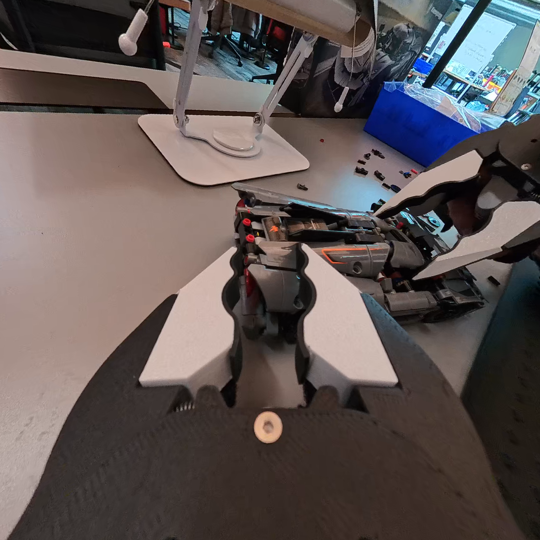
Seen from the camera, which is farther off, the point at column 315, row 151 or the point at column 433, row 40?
point at column 433, row 40

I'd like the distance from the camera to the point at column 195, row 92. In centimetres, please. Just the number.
43.1

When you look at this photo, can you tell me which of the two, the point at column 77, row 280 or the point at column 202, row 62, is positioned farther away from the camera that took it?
point at column 202, row 62

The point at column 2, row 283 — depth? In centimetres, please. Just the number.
15.0

